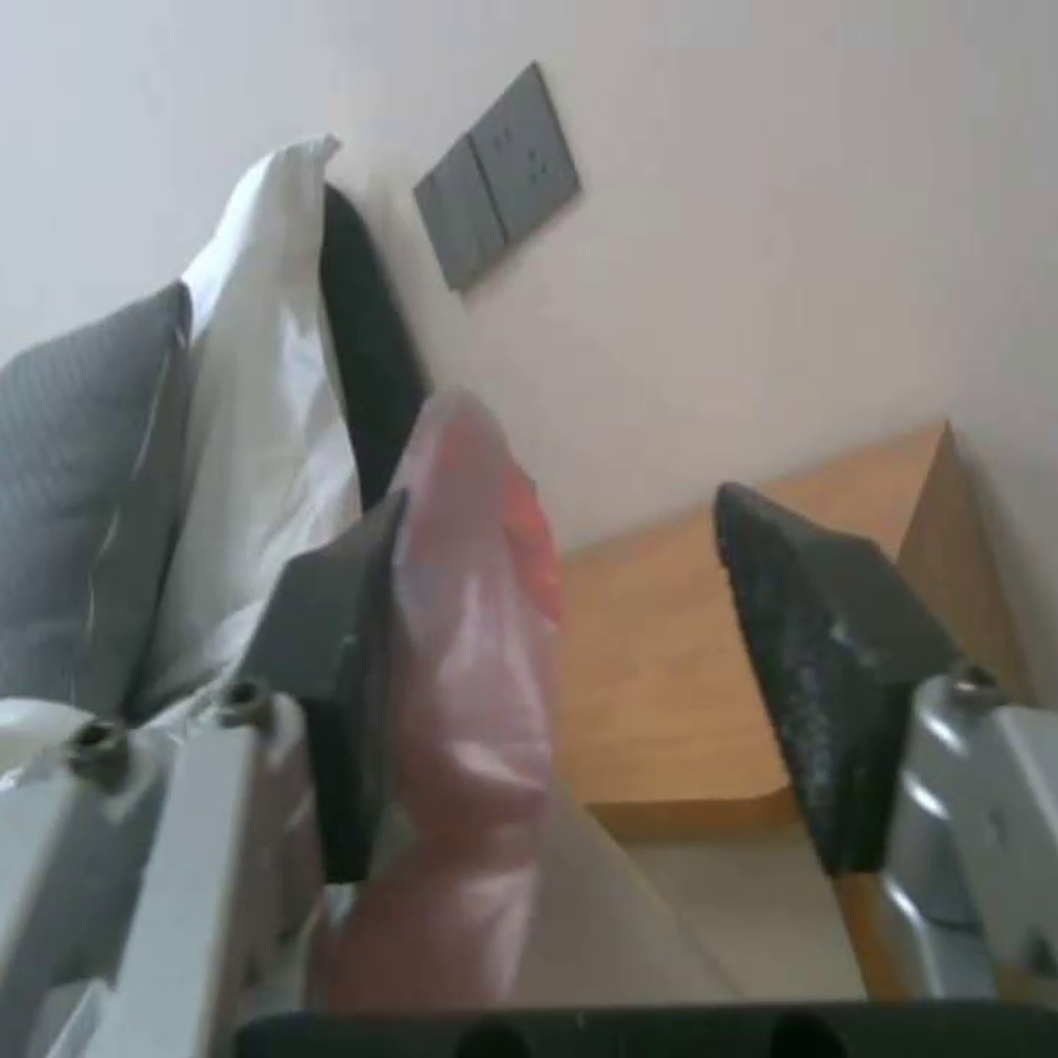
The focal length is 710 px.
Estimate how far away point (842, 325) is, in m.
0.537
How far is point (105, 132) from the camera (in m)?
1.020
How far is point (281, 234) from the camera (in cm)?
77.4
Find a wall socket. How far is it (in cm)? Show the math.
Pixel: (487, 200)
Endpoints: (435, 247), (559, 124)
Size in the image = sqrt((559 - 435)**2 + (247 - 124)**2) = 175 px
Physical size ~ 17.1 cm
Distance from the camera = focal length * physical size / size in the image = 710 * 17.1 / 175 = 69.4 cm
